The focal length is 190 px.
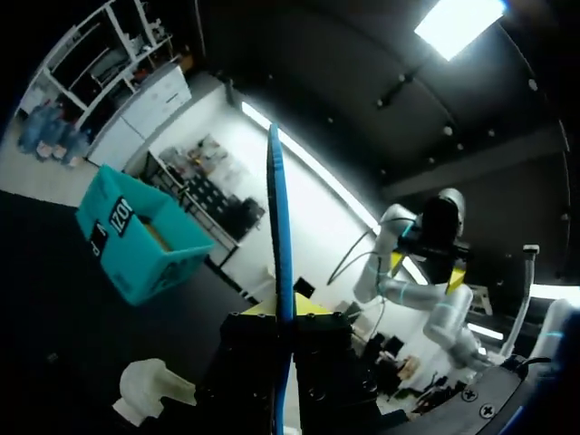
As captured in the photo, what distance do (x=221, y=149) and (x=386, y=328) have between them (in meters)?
4.957

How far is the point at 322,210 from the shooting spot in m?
3.372

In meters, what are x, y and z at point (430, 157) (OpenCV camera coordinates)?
(1.832, -0.850, 1.901)

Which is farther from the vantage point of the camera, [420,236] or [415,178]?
[415,178]

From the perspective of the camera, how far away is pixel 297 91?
2.792 m

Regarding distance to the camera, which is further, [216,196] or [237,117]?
[237,117]

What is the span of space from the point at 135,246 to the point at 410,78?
2.345 metres

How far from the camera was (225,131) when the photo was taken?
3270 mm

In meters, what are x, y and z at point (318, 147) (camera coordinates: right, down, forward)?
(0.490, -1.313, 3.148)

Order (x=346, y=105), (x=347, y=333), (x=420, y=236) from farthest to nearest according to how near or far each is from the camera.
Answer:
(x=346, y=105) → (x=420, y=236) → (x=347, y=333)

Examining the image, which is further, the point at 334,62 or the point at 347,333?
the point at 334,62

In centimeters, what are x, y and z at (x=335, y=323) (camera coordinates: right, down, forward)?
(2.0, 4.4, 7.4)

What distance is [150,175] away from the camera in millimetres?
2963

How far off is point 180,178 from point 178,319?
304.5 centimetres

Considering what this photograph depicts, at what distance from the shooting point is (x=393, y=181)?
2684mm

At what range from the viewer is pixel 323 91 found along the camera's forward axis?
2.443 meters

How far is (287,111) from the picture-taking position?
311.6 centimetres

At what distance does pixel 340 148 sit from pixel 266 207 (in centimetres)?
168.5

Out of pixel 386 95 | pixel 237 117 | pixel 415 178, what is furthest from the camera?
pixel 237 117

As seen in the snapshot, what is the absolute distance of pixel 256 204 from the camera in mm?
2874

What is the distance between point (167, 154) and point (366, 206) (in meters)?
3.677

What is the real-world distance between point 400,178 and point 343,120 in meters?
1.286

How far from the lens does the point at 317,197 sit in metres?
3.389
